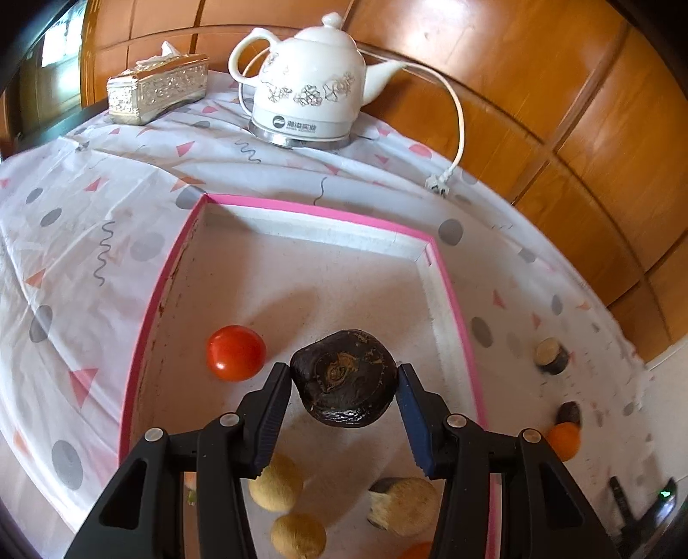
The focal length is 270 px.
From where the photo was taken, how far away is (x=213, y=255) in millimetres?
167

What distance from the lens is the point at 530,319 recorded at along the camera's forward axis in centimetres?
26.0

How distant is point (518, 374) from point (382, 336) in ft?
0.50

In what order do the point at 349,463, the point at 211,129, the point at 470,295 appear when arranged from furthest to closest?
the point at 211,129 > the point at 470,295 > the point at 349,463

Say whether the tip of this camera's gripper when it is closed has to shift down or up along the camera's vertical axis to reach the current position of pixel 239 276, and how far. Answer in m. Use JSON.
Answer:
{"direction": "up", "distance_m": 0.050}

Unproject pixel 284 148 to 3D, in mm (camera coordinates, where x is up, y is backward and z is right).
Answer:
(190, -289, -72)

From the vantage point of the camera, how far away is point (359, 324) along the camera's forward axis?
17.4cm

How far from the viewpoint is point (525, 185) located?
338 millimetres

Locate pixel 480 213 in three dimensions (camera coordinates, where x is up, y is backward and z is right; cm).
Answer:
(13.0, -34.6, 21.1)

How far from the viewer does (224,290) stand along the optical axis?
0.511 feet

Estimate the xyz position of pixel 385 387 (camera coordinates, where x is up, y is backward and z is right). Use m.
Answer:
(-0.037, -0.104, 0.018)

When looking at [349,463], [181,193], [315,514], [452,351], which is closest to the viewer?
[315,514]

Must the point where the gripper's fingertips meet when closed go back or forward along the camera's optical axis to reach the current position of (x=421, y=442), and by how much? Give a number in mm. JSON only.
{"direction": "back", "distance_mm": 58}

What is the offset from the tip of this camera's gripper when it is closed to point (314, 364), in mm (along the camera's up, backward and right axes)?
(8, 23, -11)

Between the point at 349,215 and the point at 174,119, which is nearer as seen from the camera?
the point at 349,215

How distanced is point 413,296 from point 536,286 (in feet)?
0.77

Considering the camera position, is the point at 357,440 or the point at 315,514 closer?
the point at 315,514

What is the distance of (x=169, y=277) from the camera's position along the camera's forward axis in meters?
0.13

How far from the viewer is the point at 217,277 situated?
0.523 feet

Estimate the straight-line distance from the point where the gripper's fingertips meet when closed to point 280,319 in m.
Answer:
0.05

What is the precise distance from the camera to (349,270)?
7.73 inches

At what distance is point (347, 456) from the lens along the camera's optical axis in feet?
0.41

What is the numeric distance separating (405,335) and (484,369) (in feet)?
0.26

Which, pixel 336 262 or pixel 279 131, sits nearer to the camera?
pixel 336 262

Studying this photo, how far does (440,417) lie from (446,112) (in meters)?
0.43

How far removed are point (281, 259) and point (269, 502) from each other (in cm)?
15.1

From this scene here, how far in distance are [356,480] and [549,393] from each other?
0.23m
